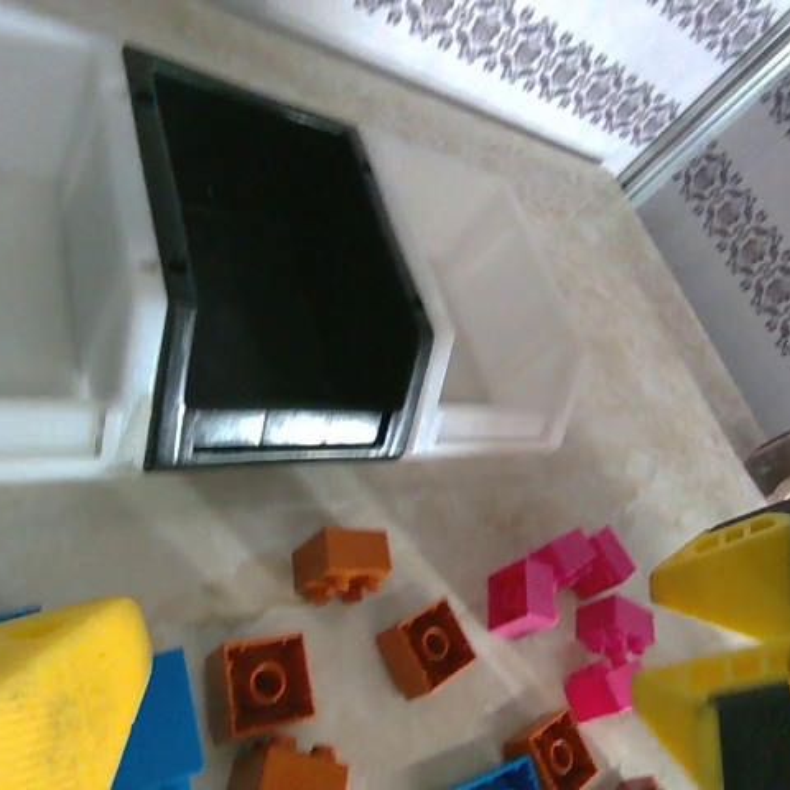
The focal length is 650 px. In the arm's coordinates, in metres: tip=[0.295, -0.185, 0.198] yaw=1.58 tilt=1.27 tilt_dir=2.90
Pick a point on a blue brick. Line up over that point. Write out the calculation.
Blue brick: at (165, 756)
Where the gripper would land: below the picture
Offset right in the picture: about 0.005 m
Offset up in the picture: about 0.011 m
Picture right, in the arm's axes = (cos(yaw), sin(yaw)) = (cos(1.58), sin(1.58)) = (-0.009, 1.000)
Picture up, in the arm's axes = (-sin(yaw), cos(yaw)) = (-1.000, -0.009)
Move = offset right * picture right + offset up * picture up = 0.005 * (-0.009, 1.000) + 0.011 * (-1.000, -0.009) = (-0.011, 0.005) m
New position = tip + move = (0.295, -0.185) + (-0.011, 0.005) = (0.284, -0.180) m
Distance to move = sqrt((-0.011)^2 + 0.005^2) = 0.012 m
Lined up before moving (within 0.02 m)? 0.012 < 0.02, so yes
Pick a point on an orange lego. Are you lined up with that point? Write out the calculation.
Orange lego: at (344, 563)
Where the gripper would land: below the picture
Offset right in the picture: about 0.054 m
Offset up in the picture: about 0.090 m
Picture right, in the arm's axes = (cos(yaw), sin(yaw)) = (cos(1.58), sin(1.58)) = (-0.009, 1.000)
Picture up, in the arm's axes = (-sin(yaw), cos(yaw)) = (-1.000, -0.009)
Move = offset right * picture right + offset up * picture up = 0.054 * (-0.009, 1.000) + 0.090 * (-1.000, -0.009) = (-0.090, 0.053) m
New position = tip + move = (0.295, -0.185) + (-0.090, 0.053) = (0.205, -0.132) m
Distance to move = sqrt((-0.090)^2 + 0.053^2) = 0.104 m
Lined up (within 0.02 m)? 0.104 >= 0.02, so no
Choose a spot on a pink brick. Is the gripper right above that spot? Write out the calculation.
Pink brick: at (524, 608)
Where the gripper would land: below the picture
Offset right in the picture: about 0.155 m
Offset up in the picture: about 0.099 m
Picture right, in the arm's axes = (cos(yaw), sin(yaw)) = (cos(1.58), sin(1.58)) = (-0.009, 1.000)
Picture up, in the arm's axes = (-sin(yaw), cos(yaw)) = (-1.000, -0.009)
Move = offset right * picture right + offset up * picture up = 0.155 * (-0.009, 1.000) + 0.099 * (-1.000, -0.009) = (-0.100, 0.154) m
New position = tip + move = (0.295, -0.185) + (-0.100, 0.154) = (0.195, -0.031) m
Distance to move = sqrt((-0.100)^2 + 0.154^2) = 0.184 m
Lined up (within 0.02 m)? 0.184 >= 0.02, so no
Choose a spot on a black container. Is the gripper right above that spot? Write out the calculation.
Black container: at (297, 338)
Where the gripper would land: below the picture
Offset right in the picture: about 0.019 m
Offset up in the picture: about 0.223 m
Picture right, in the arm's axes = (cos(yaw), sin(yaw)) = (cos(1.58), sin(1.58)) = (-0.009, 1.000)
Picture up, in the arm's axes = (-sin(yaw), cos(yaw)) = (-1.000, -0.009)
Move = offset right * picture right + offset up * picture up = 0.019 * (-0.009, 1.000) + 0.223 * (-1.000, -0.009) = (-0.223, 0.017) m
New position = tip + move = (0.295, -0.185) + (-0.223, 0.017) = (0.072, -0.168) m
Distance to move = sqrt((-0.223)^2 + 0.017^2) = 0.224 m
Lined up (within 0.02 m)? 0.224 >= 0.02, so no
